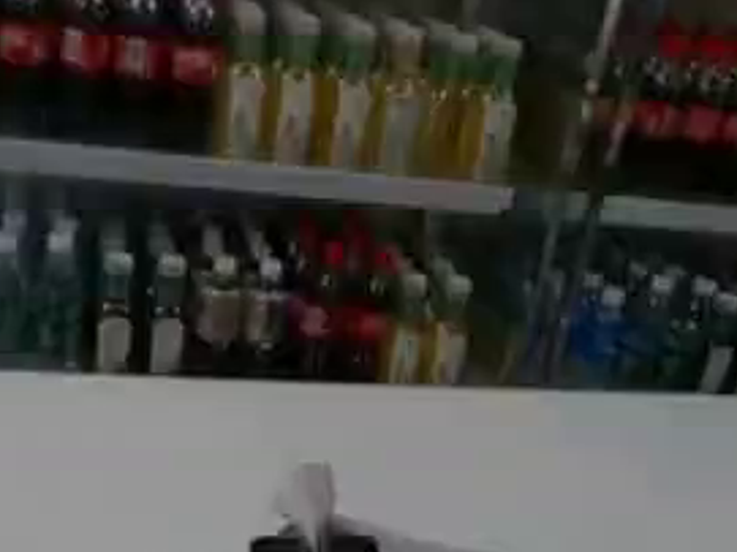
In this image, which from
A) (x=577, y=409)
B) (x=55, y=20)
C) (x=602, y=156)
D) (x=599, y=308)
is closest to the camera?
(x=577, y=409)

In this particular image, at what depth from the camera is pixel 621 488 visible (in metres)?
0.443

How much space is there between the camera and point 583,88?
1.204m

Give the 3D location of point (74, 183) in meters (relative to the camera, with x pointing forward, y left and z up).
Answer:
(1.315, 0.442, 0.139)

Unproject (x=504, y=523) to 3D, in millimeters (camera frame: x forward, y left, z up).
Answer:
(393, -58, -108)

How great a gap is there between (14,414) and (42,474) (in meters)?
0.049

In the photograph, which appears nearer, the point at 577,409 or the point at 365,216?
the point at 577,409

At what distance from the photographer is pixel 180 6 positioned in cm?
112.1

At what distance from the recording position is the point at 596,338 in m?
1.448

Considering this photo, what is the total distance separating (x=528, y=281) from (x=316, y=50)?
433mm

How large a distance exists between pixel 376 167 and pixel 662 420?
0.785 meters

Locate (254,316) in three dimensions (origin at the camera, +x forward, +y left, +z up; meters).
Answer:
(1.251, 0.163, -0.058)

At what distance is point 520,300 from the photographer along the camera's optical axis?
1316 mm

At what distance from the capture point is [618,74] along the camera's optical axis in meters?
1.177

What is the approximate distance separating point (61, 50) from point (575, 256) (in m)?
0.721

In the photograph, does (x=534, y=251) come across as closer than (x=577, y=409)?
No

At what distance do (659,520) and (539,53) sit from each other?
0.965 metres

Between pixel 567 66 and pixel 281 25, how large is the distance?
378mm

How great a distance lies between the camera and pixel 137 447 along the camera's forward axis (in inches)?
15.26

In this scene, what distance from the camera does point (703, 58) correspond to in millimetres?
1396

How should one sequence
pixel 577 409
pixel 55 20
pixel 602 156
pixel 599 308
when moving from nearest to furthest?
pixel 577 409, pixel 55 20, pixel 602 156, pixel 599 308

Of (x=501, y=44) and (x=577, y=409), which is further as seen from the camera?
(x=501, y=44)

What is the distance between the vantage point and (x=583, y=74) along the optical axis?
120.3cm
